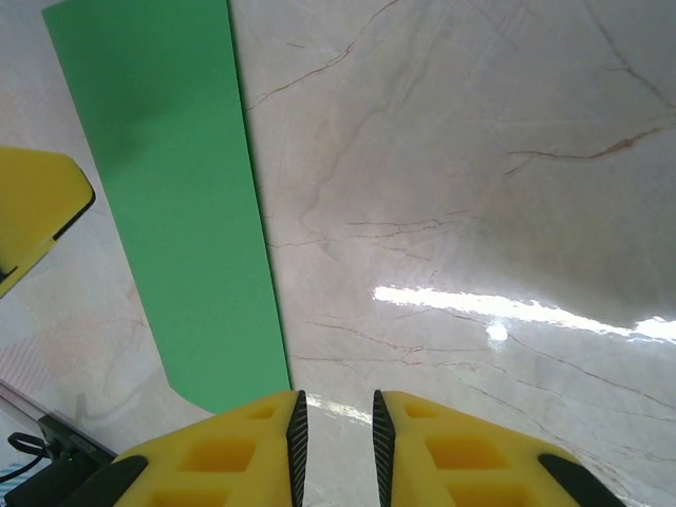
pixel <281, 202> depth estimate = 0.152 m
distance camera to pixel <146, 158> = 0.186 m
viewer distance to pixel <189, 442> = 0.069 m
pixel <417, 353> depth (from camera) = 0.141 m
nearer of pixel <235, 281> and pixel <435, 125> = pixel <435, 125>
pixel <645, 286> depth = 0.096 m
